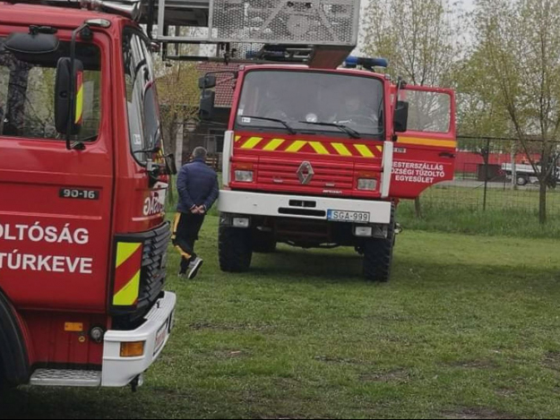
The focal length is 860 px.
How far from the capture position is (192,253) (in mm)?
11309

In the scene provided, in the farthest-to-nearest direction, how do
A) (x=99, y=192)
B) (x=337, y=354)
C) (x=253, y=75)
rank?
(x=253, y=75) → (x=337, y=354) → (x=99, y=192)

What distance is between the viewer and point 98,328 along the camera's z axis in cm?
494

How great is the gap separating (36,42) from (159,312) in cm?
179

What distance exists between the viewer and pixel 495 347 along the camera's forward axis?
7821 mm

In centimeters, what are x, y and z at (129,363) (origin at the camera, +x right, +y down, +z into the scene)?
(-83, 84, 475)

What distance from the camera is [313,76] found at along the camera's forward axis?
37.0 ft

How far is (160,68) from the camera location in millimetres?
23403

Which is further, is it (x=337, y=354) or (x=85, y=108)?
(x=337, y=354)

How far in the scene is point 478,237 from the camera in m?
20.7

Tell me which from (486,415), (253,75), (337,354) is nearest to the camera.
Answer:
(486,415)

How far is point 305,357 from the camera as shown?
710 centimetres

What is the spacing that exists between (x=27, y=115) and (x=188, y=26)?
2420mm

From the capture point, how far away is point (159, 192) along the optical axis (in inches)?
215

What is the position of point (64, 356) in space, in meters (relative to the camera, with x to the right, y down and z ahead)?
(-1.23, 0.83, 4.90)

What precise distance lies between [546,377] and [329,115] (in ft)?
17.4

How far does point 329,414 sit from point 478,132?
1977 centimetres

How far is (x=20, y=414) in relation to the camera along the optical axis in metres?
5.33

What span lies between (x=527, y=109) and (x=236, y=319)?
1627 centimetres

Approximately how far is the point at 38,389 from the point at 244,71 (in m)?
6.41

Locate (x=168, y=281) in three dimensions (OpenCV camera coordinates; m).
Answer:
(-1.39, 0.90, 10.79)

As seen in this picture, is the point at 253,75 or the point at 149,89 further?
the point at 253,75
